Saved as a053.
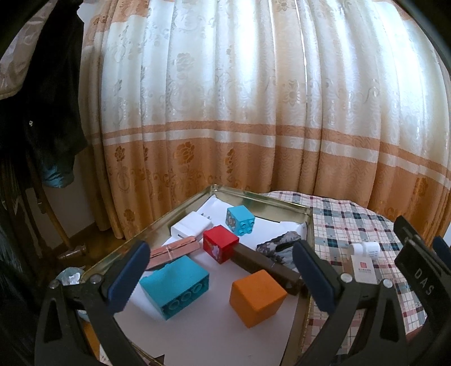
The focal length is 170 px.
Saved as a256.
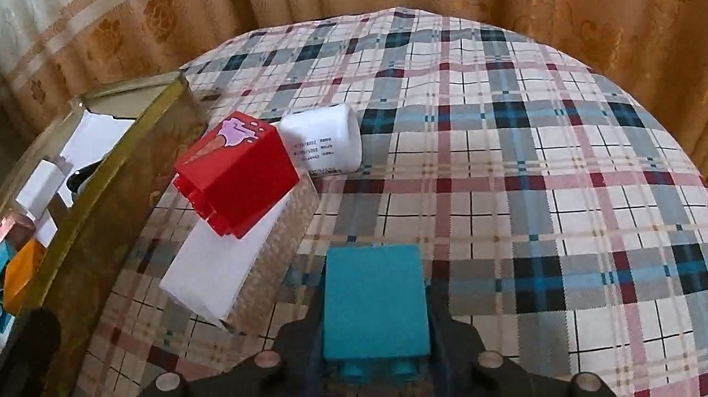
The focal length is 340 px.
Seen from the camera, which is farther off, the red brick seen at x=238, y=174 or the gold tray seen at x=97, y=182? gold tray
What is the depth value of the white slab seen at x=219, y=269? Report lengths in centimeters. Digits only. 12.4
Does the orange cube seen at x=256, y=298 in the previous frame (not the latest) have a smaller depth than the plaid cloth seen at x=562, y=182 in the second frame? Yes
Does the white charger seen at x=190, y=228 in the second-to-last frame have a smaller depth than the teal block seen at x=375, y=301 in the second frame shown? No
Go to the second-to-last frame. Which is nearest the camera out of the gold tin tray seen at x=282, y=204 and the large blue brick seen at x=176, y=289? large blue brick
